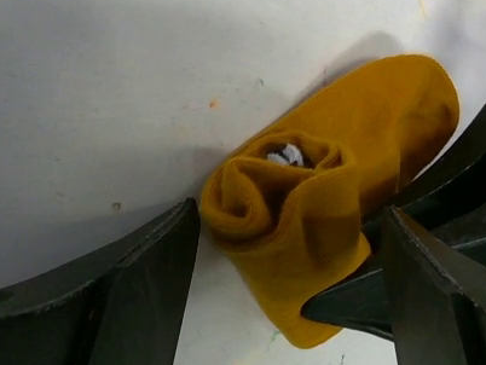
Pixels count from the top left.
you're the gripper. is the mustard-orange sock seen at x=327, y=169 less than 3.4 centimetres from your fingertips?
yes

